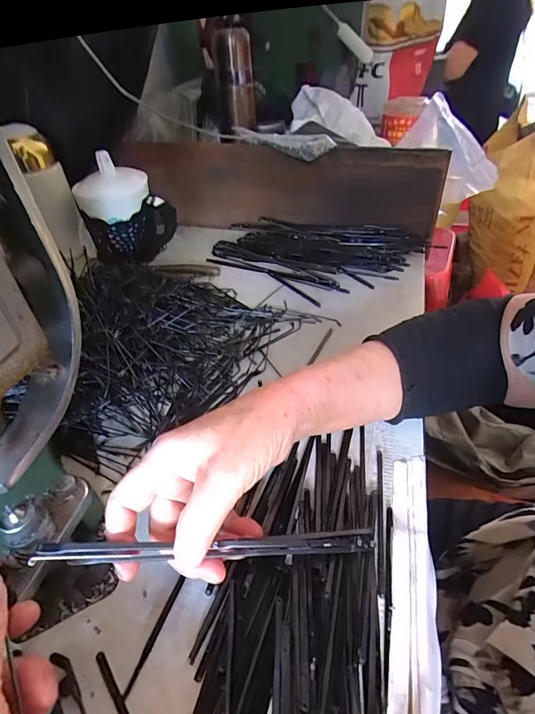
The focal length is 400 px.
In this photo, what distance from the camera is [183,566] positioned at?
0.215 m

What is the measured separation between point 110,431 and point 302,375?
17.0cm

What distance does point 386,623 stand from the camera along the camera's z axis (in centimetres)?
21.9

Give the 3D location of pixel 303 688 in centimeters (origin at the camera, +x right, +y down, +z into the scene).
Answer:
(1.7, 16.1, 19.5)

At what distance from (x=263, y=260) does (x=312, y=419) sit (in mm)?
316

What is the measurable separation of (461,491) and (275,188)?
0.520 metres

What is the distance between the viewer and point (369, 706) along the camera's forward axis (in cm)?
19.3

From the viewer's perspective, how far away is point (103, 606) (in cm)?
23.5

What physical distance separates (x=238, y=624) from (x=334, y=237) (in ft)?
1.484

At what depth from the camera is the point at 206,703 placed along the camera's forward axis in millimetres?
199

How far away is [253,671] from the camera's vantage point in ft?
0.668

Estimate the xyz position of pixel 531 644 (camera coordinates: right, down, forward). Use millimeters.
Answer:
(158, 172, 240)

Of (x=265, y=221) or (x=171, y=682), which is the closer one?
(x=171, y=682)

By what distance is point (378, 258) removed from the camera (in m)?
0.496

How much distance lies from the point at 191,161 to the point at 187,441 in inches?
19.09

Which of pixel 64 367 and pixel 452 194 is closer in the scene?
pixel 64 367

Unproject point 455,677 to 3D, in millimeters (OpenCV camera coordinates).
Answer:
(129, 220, 275)

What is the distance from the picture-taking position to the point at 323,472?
294mm

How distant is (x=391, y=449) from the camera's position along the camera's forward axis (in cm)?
30.7

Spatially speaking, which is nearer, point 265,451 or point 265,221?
point 265,451

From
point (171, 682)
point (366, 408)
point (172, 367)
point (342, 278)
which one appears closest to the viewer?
point (171, 682)

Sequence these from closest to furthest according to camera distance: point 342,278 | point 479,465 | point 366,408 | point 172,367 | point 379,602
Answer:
1. point 379,602
2. point 366,408
3. point 172,367
4. point 342,278
5. point 479,465
